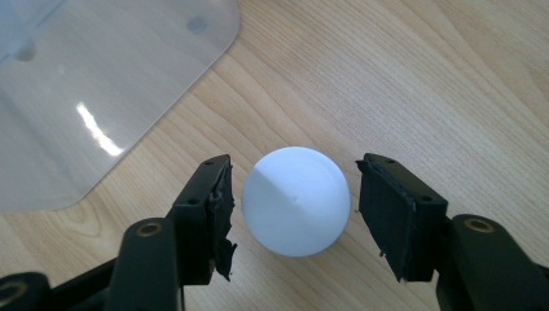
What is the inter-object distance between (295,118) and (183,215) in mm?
105

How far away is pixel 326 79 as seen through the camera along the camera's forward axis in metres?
0.165

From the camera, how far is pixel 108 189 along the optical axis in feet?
0.544

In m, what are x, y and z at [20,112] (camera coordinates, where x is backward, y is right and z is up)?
(-0.181, -0.164, 0.028)

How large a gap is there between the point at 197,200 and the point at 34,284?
0.035 m

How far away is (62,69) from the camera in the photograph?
18.3 centimetres

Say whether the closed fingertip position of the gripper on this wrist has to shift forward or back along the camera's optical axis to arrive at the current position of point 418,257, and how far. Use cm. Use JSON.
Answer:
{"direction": "back", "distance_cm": 4.1}

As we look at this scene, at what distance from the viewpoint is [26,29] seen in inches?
7.52

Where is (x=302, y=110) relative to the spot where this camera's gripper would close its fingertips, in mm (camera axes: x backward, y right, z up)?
(-50, 8, 32)

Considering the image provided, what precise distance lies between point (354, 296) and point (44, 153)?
20.0 centimetres

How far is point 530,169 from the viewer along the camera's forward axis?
14.7 centimetres

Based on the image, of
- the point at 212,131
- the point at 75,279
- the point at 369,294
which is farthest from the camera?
the point at 212,131

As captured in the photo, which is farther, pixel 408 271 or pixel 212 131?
pixel 212 131

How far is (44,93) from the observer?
18.1 centimetres

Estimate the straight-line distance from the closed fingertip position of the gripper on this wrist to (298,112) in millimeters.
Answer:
59

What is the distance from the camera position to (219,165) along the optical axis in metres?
0.094

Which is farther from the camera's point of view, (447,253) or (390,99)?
(390,99)

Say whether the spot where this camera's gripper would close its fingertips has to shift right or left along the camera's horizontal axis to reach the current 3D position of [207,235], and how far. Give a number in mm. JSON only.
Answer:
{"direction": "left", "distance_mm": 26}

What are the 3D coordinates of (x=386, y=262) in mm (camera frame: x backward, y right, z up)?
(-144, 58, -55)

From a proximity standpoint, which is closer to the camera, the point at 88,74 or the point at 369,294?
the point at 369,294

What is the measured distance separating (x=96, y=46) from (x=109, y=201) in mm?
103

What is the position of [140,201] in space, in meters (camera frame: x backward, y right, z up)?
(-0.162, -0.077, -0.027)

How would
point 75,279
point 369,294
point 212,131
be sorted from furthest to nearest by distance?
point 212,131
point 369,294
point 75,279

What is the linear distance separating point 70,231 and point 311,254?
0.149 m

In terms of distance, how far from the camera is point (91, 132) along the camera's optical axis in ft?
0.567

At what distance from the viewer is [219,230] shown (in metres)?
0.079

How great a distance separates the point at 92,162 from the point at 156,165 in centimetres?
4.1
